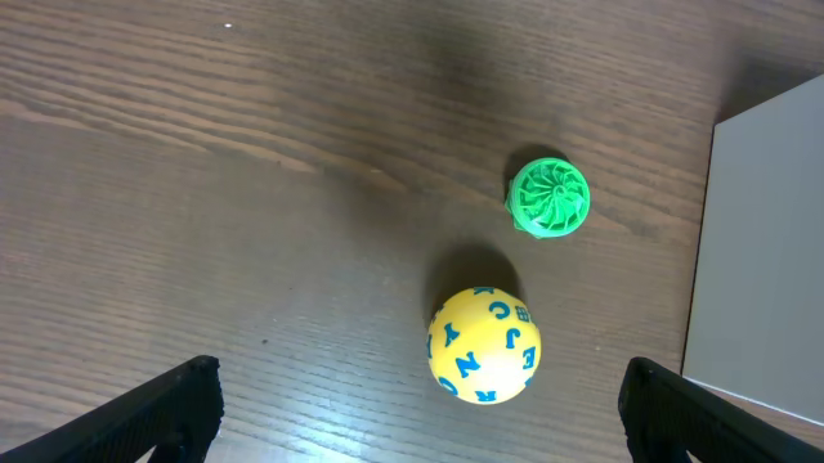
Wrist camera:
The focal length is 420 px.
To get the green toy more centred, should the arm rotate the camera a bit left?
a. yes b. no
b.

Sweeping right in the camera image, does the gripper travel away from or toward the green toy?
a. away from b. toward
b.

